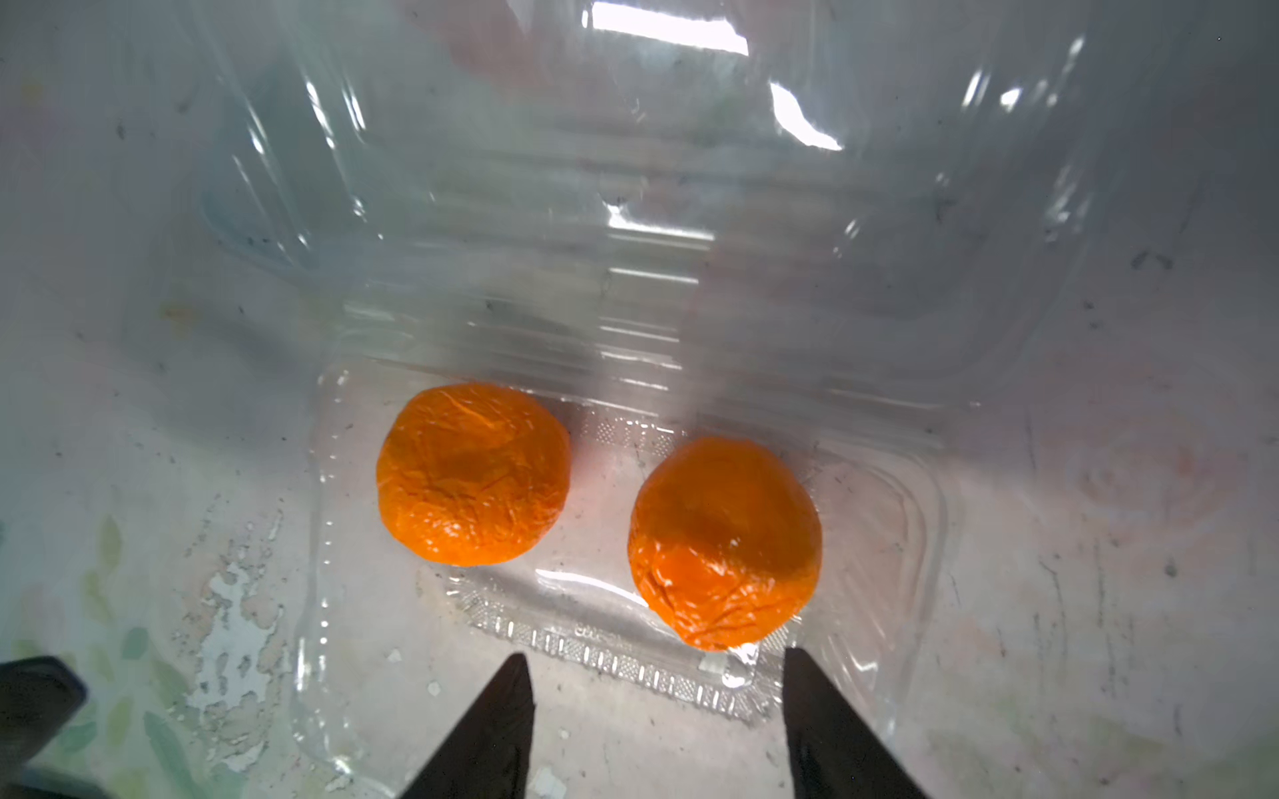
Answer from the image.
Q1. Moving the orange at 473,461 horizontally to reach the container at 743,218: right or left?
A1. right

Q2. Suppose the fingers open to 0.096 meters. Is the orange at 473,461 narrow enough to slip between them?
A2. yep

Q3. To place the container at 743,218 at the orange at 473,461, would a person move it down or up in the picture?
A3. down

